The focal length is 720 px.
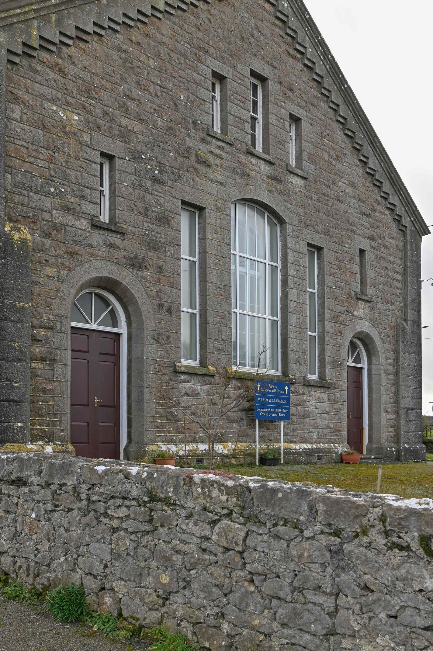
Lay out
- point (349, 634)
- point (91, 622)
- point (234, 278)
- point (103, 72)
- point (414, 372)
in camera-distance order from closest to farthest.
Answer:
point (349, 634) < point (91, 622) < point (103, 72) < point (234, 278) < point (414, 372)

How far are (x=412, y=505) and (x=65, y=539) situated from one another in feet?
9.87

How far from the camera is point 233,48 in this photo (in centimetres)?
1487

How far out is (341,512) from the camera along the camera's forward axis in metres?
4.23

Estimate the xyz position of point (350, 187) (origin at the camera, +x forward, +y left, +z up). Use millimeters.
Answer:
(17929, -3328, 3440)

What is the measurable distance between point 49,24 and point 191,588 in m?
9.17

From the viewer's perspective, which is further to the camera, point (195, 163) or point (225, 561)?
point (195, 163)

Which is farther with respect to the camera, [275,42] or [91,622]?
[275,42]

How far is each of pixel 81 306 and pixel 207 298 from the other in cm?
272

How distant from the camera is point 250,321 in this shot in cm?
1479

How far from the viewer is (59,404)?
10.5 m

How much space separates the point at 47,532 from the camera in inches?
234

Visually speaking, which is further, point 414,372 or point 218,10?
point 414,372

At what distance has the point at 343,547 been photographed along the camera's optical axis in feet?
13.7

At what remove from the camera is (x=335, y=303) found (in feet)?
55.9

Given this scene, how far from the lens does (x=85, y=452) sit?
11.4 meters

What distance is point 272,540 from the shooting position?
4.51 meters

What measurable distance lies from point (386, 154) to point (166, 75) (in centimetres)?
810

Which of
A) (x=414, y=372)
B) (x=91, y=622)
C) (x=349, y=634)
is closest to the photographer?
(x=349, y=634)

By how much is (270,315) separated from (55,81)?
6.64 meters

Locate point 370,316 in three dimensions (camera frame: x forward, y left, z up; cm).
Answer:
(1822, -388, 23)

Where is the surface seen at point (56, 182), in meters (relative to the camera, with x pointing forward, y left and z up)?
(10.92, 2.43, 2.18)

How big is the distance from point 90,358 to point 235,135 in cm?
580
